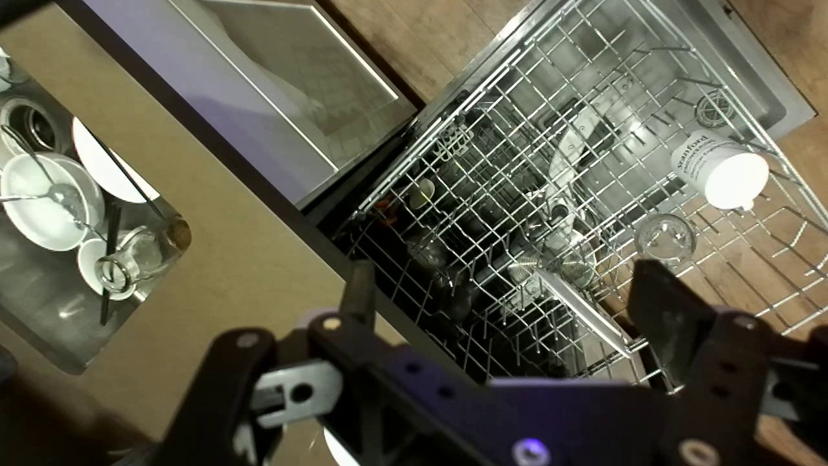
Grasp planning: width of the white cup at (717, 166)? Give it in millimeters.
The white cup at (717, 166) is roughly 80 millimeters across.
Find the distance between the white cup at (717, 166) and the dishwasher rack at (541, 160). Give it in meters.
Taking depth into account, the white cup at (717, 166) and the dishwasher rack at (541, 160) are 0.264 meters apart.
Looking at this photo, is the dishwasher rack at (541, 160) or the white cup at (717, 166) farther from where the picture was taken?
Of the dishwasher rack at (541, 160) and the white cup at (717, 166), the more distant from the viewpoint is the dishwasher rack.
